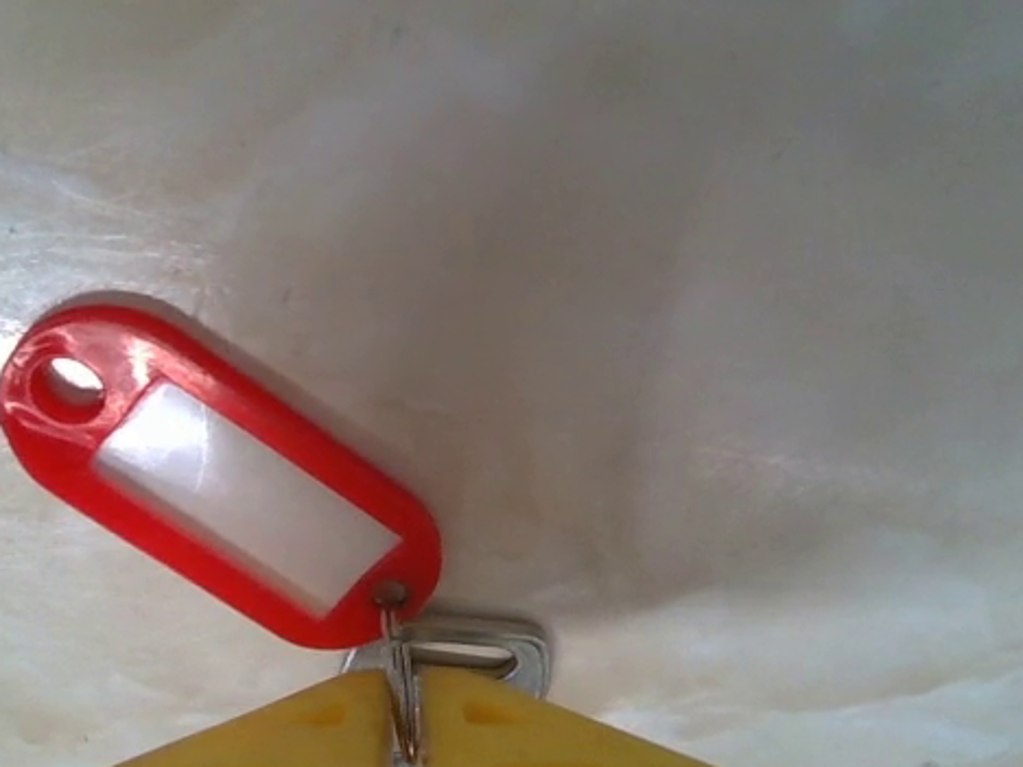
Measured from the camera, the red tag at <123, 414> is 8.3 cm away.
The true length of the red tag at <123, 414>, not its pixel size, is 5.0 cm.
